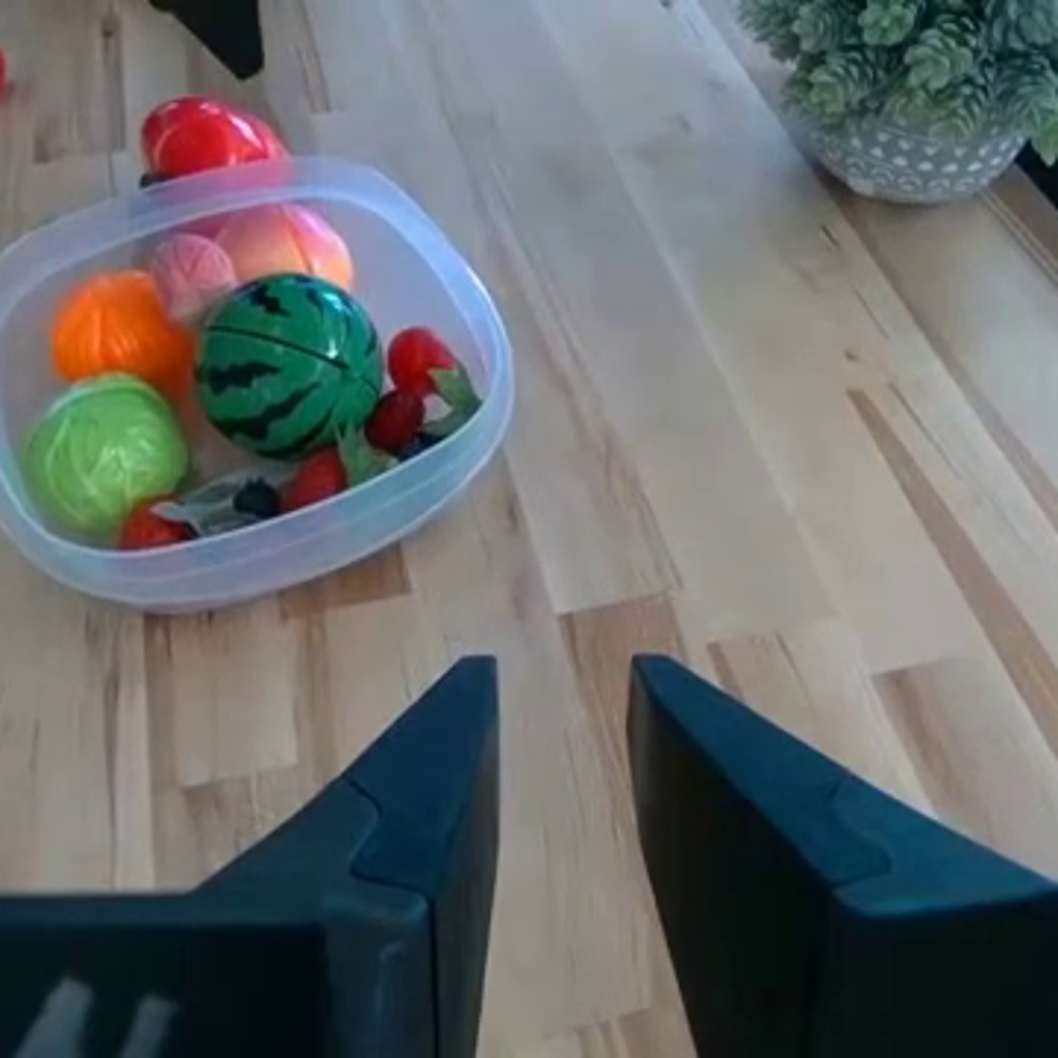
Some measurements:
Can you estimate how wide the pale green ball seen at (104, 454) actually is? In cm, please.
4.9
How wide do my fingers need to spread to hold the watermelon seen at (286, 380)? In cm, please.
5.8
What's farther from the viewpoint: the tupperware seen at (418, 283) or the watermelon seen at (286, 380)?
tupperware
